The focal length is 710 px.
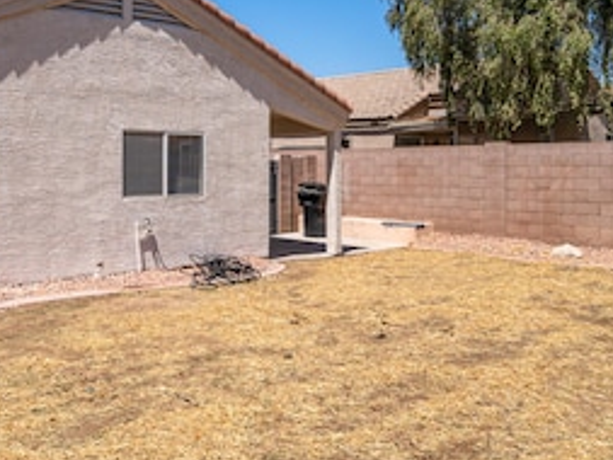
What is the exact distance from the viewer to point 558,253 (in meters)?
15.0

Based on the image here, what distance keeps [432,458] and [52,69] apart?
7.45 metres

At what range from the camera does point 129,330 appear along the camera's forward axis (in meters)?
7.61

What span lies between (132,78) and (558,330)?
6.64 metres

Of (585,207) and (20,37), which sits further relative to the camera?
(585,207)

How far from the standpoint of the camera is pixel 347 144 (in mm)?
30814

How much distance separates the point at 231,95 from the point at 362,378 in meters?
6.95

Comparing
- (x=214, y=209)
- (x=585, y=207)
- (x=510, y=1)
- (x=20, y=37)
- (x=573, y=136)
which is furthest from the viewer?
(x=573, y=136)

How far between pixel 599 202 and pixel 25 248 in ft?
37.4

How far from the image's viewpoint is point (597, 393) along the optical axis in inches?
254

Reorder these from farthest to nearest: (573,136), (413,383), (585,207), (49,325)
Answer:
1. (573,136)
2. (585,207)
3. (49,325)
4. (413,383)

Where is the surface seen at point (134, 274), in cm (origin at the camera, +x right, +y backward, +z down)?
(-271, -1083, 69)

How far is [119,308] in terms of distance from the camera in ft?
28.6

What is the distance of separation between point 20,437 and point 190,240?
287 inches

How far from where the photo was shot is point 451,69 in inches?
904

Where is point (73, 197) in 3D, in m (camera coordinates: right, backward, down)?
(-3.47, -10.06, -0.48)

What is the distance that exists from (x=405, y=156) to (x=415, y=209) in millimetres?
1332

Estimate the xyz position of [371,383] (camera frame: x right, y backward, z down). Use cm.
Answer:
(47, -632, 125)

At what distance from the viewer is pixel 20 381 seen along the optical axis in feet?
18.7

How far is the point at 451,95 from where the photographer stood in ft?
77.3

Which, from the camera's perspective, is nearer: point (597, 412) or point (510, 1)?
point (597, 412)

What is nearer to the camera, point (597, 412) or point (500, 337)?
point (597, 412)

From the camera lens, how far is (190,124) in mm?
11476
